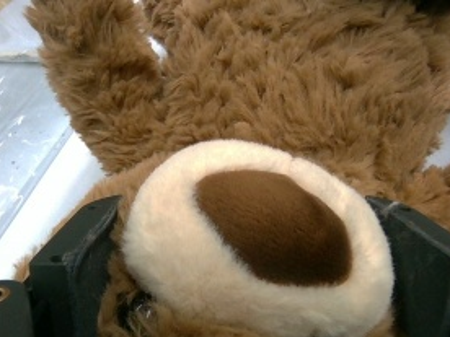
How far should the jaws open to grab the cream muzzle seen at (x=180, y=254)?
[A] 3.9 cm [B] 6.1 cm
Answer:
B
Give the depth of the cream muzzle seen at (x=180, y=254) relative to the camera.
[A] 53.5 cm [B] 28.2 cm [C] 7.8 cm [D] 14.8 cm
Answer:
C
